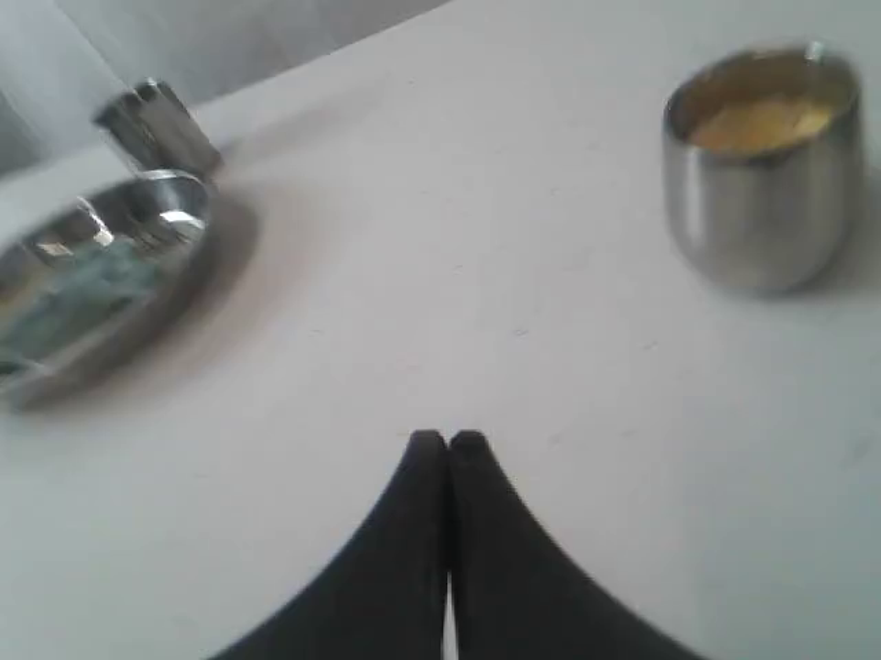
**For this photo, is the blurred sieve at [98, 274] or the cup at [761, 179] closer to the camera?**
the cup

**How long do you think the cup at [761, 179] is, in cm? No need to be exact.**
about 10 centimeters

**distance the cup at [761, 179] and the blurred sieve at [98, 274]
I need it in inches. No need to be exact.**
about 17 inches

